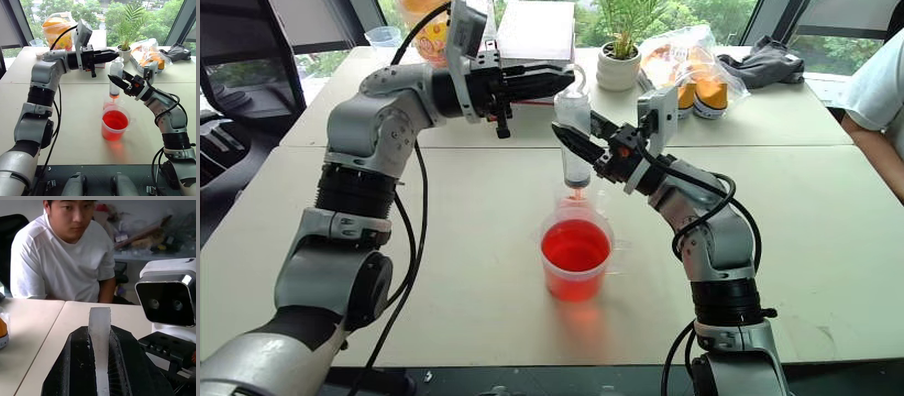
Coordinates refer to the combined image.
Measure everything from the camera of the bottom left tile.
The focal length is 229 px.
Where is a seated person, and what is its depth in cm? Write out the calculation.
Position in the image: (64, 254)
Endpoints: (13, 241), (111, 241)
Apparent size = 111 − 13 = 98 px
Actual size ≈ 41.1 cm
Distance from the camera = focal length × actual size / apparent size = 229 × 41.1 / 98 = 96.0 cm
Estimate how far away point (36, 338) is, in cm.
53.7
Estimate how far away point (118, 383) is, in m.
0.07
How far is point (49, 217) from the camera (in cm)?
84.0
